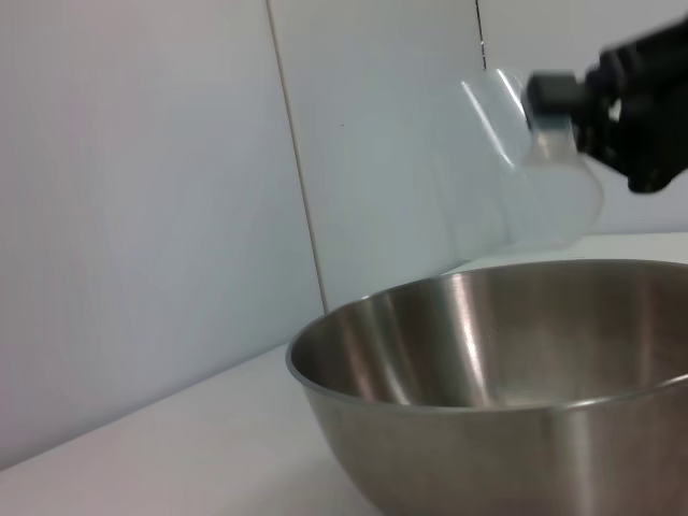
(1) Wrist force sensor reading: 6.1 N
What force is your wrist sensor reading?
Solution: My wrist force sensor reads 6.1 N.
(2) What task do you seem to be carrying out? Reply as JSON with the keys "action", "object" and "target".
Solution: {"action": "hold or pour", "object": "clear cup", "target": "metal bowl"}
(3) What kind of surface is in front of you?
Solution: A plain white surface
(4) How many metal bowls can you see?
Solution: There is one metal bowl in view.
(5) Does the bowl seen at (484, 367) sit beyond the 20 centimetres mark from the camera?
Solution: yes
